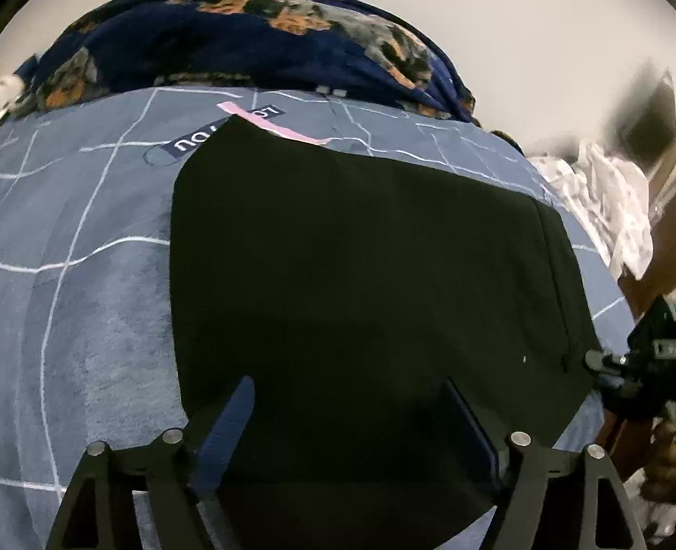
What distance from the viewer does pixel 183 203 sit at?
0.490 feet

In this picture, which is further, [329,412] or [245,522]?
[329,412]

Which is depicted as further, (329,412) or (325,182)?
(325,182)

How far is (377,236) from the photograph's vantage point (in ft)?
0.559

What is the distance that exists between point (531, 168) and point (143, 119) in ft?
2.522

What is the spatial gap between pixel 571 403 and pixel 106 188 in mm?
382

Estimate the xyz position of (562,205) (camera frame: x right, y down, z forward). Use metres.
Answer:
(0.516, -0.174, 0.515)

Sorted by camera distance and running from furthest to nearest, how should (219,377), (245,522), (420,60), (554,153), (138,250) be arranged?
(554,153), (420,60), (138,250), (219,377), (245,522)

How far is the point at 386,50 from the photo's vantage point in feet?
1.084

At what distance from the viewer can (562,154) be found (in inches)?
34.87

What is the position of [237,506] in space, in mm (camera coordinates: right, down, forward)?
(-40, 89, 82)

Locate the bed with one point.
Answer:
(70,310)

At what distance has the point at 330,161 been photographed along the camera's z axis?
19.2 cm

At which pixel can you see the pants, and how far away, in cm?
[368, 310], 14.4 cm

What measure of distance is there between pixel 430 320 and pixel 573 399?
0.150m

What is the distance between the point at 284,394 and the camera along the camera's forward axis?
0.375 ft

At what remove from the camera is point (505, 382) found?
0.150 metres

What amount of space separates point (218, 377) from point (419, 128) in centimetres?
42.4

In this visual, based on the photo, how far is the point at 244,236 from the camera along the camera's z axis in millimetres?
148
